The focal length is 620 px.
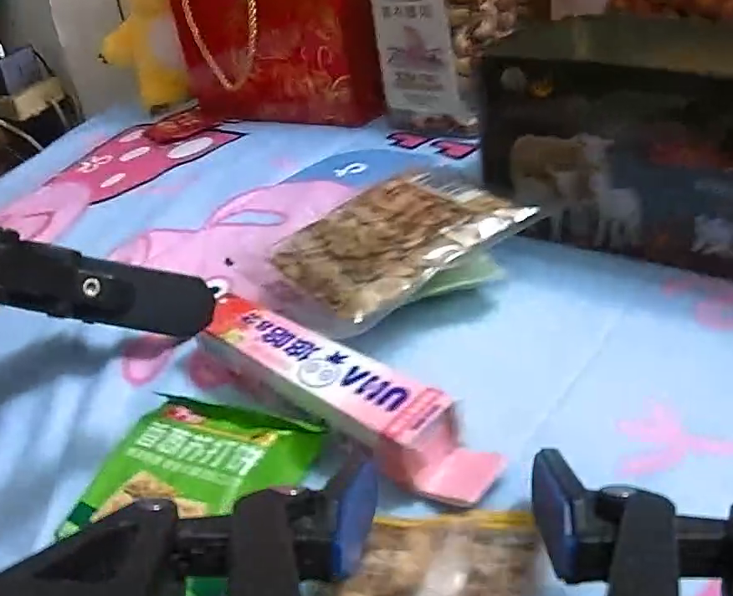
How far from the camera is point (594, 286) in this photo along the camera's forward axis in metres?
0.234

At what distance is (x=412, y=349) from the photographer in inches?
8.96

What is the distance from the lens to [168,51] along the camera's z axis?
571mm

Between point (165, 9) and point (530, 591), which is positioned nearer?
point (530, 591)

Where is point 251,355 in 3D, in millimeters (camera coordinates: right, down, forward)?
(-39, 19, 207)

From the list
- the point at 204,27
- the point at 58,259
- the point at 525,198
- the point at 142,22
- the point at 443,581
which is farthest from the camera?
the point at 142,22

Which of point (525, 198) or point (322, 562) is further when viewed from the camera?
point (525, 198)

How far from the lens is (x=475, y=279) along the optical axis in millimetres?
231

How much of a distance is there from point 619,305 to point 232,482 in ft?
0.501

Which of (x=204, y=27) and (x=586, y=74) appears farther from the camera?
(x=204, y=27)

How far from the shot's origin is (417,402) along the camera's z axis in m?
0.157

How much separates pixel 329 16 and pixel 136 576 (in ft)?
1.359

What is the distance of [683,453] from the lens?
0.522ft

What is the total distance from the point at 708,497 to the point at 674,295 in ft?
0.312

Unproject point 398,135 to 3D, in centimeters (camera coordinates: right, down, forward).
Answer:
(2.1, -11.3, 42.3)

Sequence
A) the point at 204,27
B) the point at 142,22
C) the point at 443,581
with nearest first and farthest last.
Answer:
the point at 443,581, the point at 204,27, the point at 142,22

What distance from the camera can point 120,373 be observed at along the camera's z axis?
0.253m

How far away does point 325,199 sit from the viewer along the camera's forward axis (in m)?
0.346

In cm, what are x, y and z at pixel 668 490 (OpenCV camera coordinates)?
(8.2, 5.3, 15.1)

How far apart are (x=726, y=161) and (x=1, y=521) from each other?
0.993 ft

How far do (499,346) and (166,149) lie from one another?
388 mm

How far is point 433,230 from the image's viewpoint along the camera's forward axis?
0.234m

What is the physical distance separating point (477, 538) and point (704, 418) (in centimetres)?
8.9
